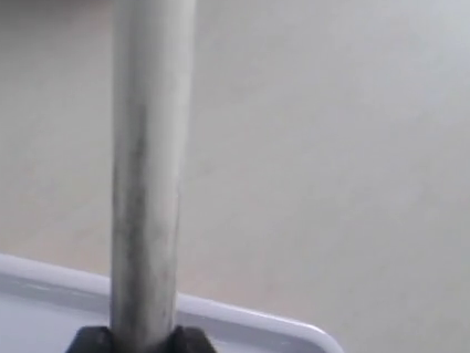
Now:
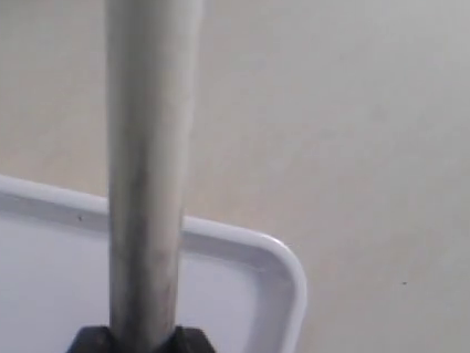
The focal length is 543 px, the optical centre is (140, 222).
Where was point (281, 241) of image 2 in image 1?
[321, 326]
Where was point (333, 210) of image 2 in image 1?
[376, 294]
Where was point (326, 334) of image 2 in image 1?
out of view
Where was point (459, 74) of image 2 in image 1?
out of view
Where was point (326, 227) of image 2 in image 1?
[368, 311]
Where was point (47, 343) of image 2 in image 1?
out of view
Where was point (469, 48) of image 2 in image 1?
out of view
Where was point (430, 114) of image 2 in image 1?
out of view
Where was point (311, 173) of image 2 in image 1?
[355, 254]
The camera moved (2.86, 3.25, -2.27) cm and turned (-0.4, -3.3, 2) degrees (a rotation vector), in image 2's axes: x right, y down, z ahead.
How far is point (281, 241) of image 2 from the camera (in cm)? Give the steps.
In image 1: (321, 326)
Lens distortion: small
Corrected for the turn = (321, 326) rotated by (0.4, 3.3, -2) degrees = (360, 317)
Disparity in x = 360 - 281 = 79 px
Pixels from centre = 360 - 140 = 220 px
Depth = (focal length * move right - pixels from centre * move ahead) / disparity = (543 * 2.86 - 220 * (-2.27)) / 79 = (1552.98 - (-499.4)) / 79 = 2052.38 / 79 = 26.0 cm
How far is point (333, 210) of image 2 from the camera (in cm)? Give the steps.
In image 1: (376, 294)
Lens distortion: small
Corrected for the turn = (376, 294) rotated by (0.4, 3.3, -2) degrees = (416, 283)
Disparity in x = 416 - 333 = 83 px
Pixels from centre = 416 - 140 = 276 px
Depth = (focal length * move right - pixels from centre * move ahead) / disparity = (543 * 2.86 - 276 * (-2.27)) / 83 = (1552.98 - (-626.52)) / 83 = 2179.5 / 83 = 26.3 cm
